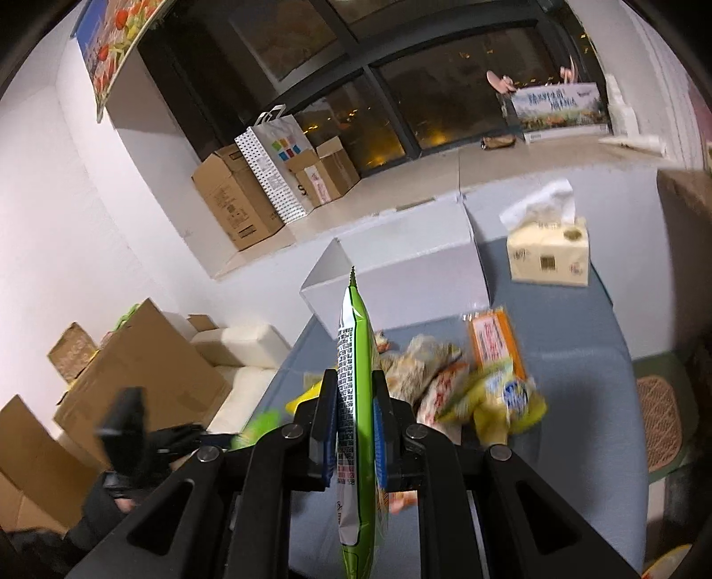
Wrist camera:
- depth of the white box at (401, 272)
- 14.7 inches.
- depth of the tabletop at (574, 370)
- 9.0 inches.
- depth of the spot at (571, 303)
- 11.5 inches.
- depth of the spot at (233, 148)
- 31.2 inches.
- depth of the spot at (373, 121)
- 34.2 inches.
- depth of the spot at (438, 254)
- 13.4 inches.
